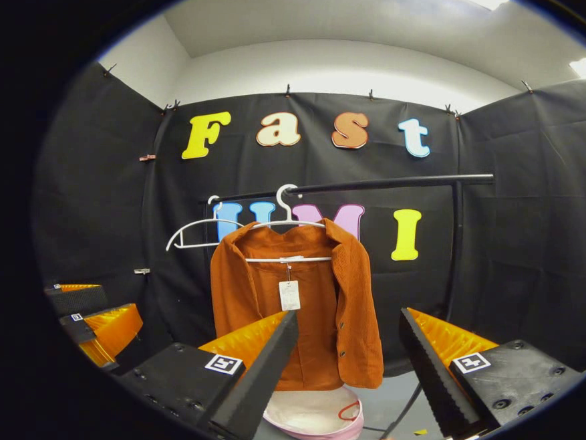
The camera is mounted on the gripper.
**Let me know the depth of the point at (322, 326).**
About 543mm from the camera.

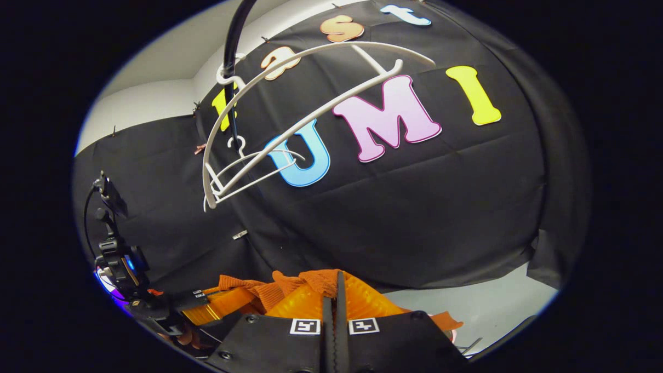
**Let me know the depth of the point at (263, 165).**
About 841mm from the camera.

